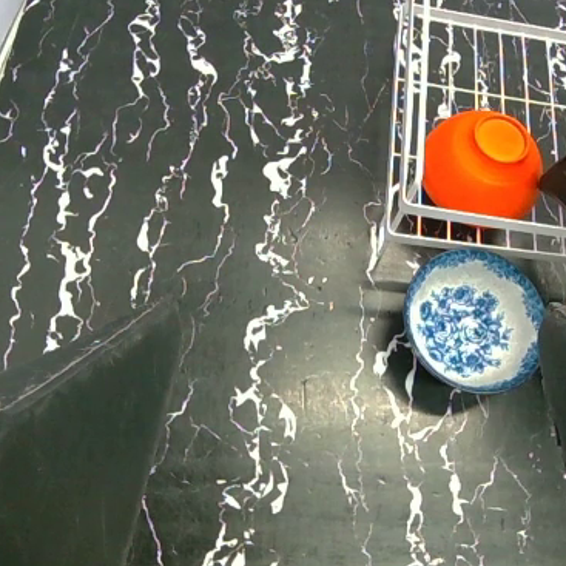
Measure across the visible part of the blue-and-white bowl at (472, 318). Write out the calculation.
True size ≈ 11.4 cm
Opposite edges: (465, 391), (480, 251)
Apparent size = √((480 - 465)² + (391 - 251)²) = 141 px
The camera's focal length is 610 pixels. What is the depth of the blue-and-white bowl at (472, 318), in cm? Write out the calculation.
Depth = focal length × true size / apparent size = 610 × 11.4 / 141 = 49.3 cm
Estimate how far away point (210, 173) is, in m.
0.55
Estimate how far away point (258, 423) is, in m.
0.47
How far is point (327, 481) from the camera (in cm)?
45.7
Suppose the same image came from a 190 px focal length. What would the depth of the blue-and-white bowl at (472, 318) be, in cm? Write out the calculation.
Depth = focal length × true size / apparent size = 190 × 11.4 / 141 = 15.4 cm
